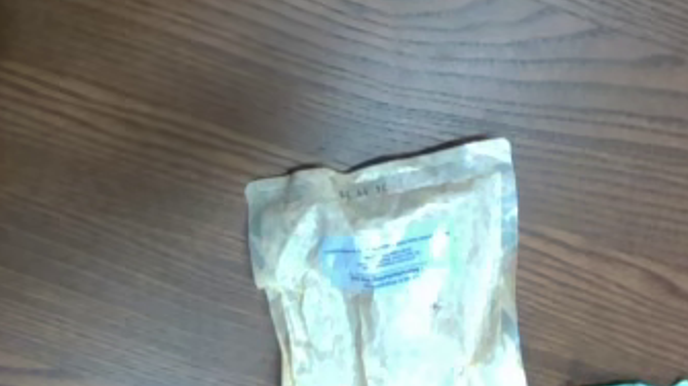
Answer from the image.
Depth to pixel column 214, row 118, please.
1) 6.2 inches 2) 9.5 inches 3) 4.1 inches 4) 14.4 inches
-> 4)
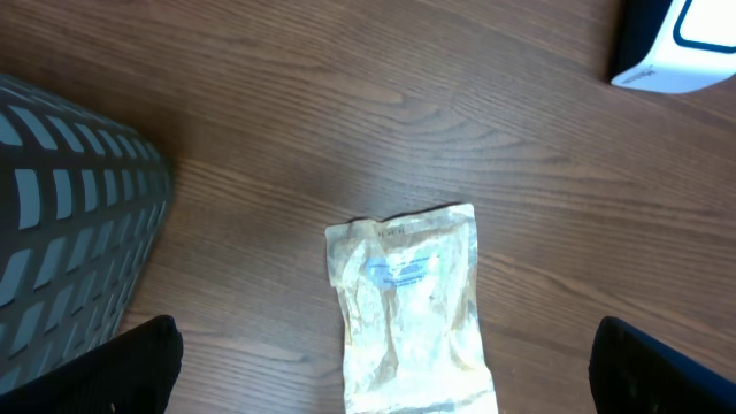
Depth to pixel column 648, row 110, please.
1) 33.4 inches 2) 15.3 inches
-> 2)
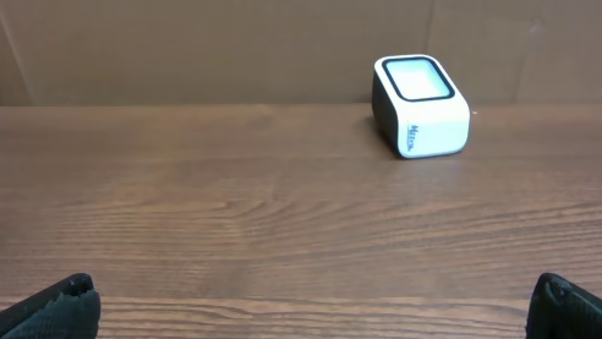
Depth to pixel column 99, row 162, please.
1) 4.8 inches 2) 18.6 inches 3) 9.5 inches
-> 2)
